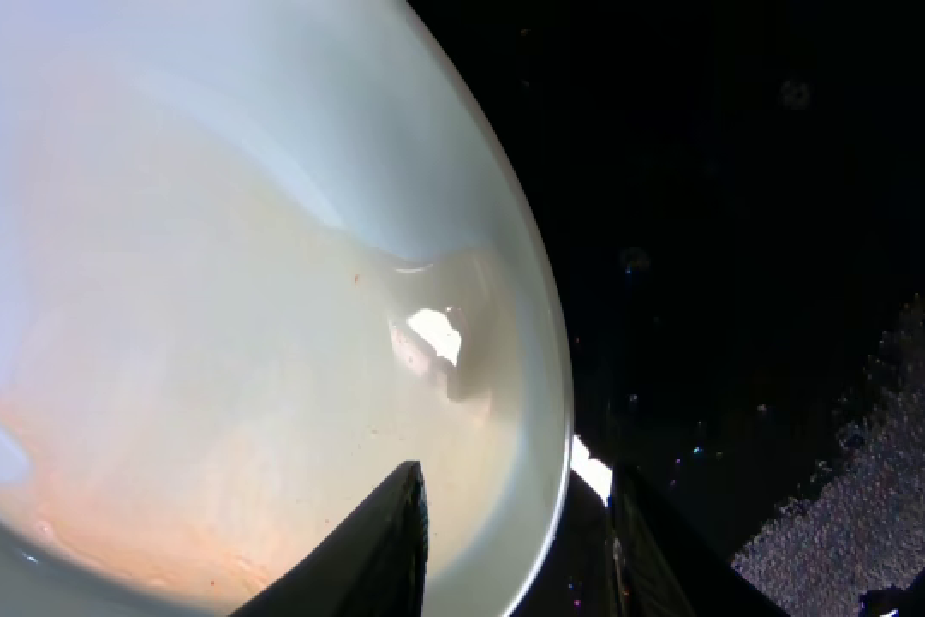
Q: Does reaching the plate @ (226, 309) mean moving the hand left or right?
A: left
Q: Question for the scene: gripper goes 0.8 inches ahead in its facing direction — is the plate @ (226, 309) still beyond it?
A: yes
